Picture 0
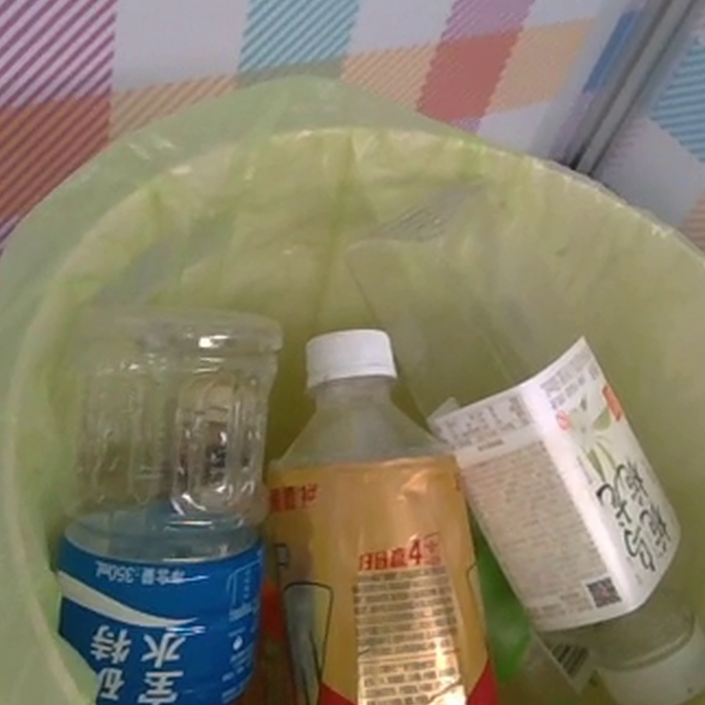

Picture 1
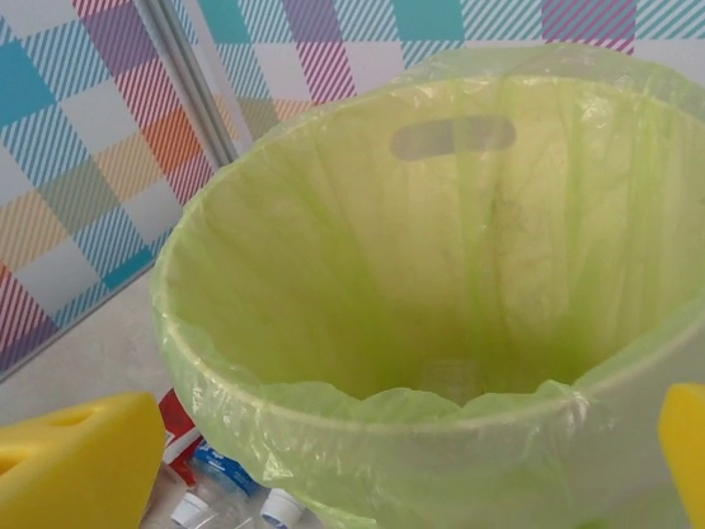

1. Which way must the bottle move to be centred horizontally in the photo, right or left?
right
